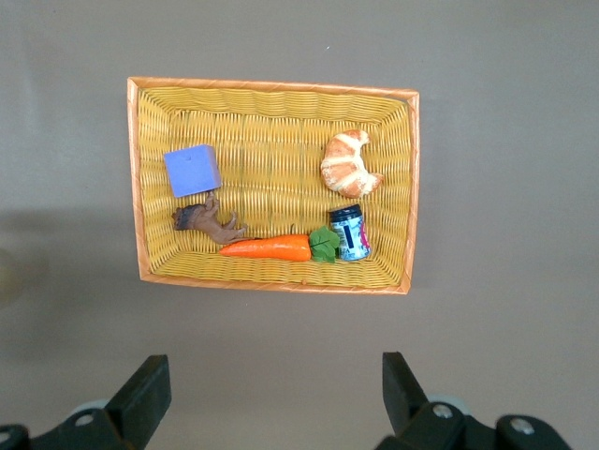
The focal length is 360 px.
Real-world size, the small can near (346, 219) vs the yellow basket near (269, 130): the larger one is the yellow basket.
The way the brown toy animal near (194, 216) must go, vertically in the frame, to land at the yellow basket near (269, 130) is up.
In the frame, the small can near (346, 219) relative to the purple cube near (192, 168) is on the right.
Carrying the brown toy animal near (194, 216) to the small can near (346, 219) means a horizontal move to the right in the frame.
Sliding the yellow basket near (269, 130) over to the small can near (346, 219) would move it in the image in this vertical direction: down.
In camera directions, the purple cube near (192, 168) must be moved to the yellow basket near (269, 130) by 101 millimeters right, 64 millimeters up and 50 millimeters forward.
